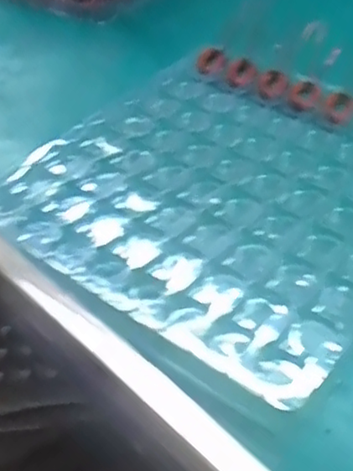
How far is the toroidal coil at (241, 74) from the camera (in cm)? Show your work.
Edges: (226, 72), (257, 72)
Physical span ~ 2.8 cm
Apparent span = 257 - 226 = 31 px
Focal length ~ 650 px
Depth = focal length * physical span / apparent span = 650 * 2.8 / 31 = 58.7 cm
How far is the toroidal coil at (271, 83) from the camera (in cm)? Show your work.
Edges: (258, 84), (288, 84)
Physical span ~ 2.7 cm
Apparent span = 288 - 258 = 30 px
Depth = focal length * physical span / apparent span = 650 * 2.7 / 30 = 58.5 cm
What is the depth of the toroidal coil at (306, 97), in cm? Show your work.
Edges: (288, 95), (320, 95)
Physical span ~ 2.7 cm
Apparent span = 320 - 288 = 32 px
Depth = focal length * physical span / apparent span = 650 * 2.7 / 32 = 54.8 cm
